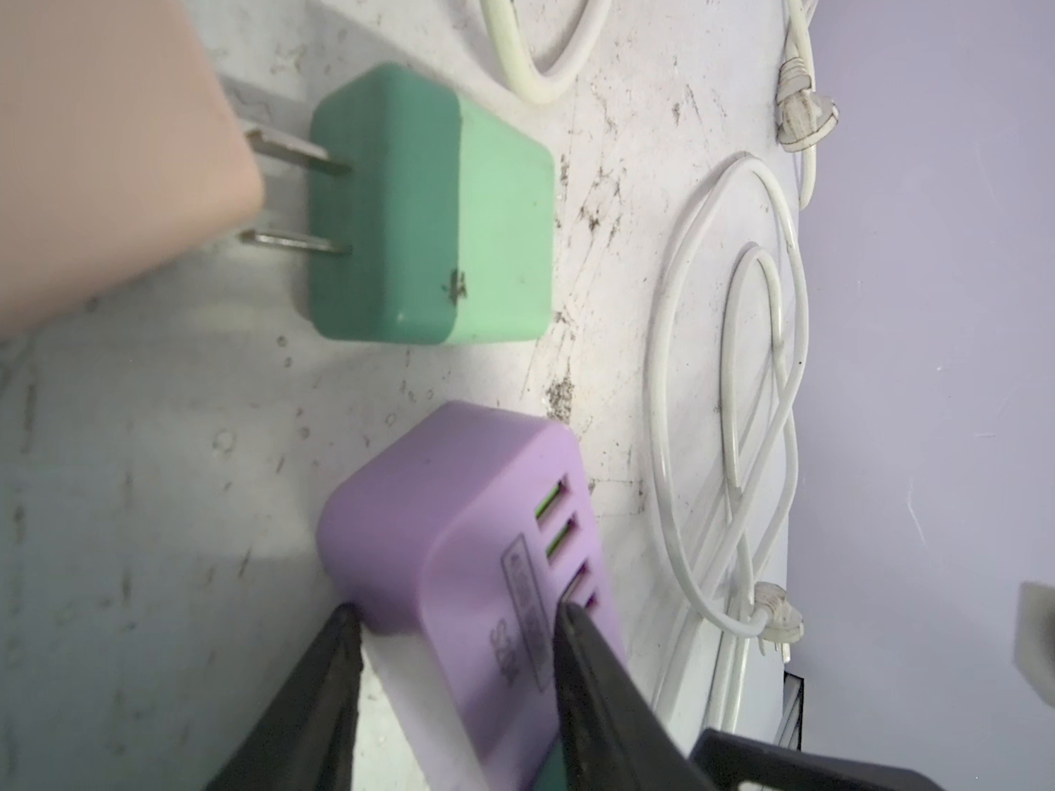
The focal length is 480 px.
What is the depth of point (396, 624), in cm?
8.3
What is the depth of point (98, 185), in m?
0.047
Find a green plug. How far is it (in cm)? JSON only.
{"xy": [437, 199], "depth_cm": 7.7}
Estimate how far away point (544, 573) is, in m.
0.097
